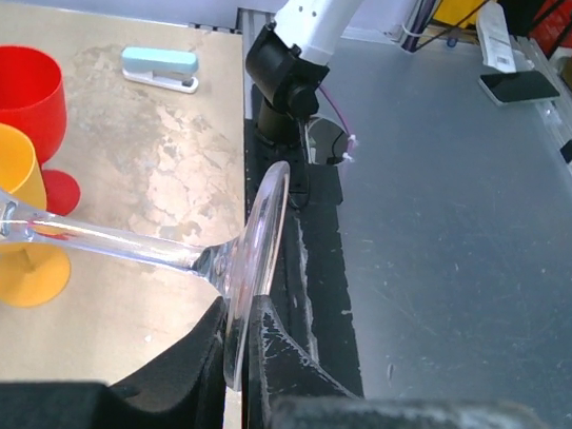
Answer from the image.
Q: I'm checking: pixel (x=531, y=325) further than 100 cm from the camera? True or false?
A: False
